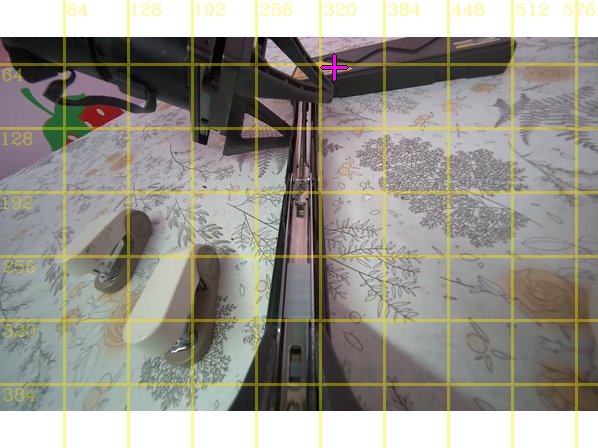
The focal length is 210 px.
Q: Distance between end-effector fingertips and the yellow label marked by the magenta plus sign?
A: 306 millimetres
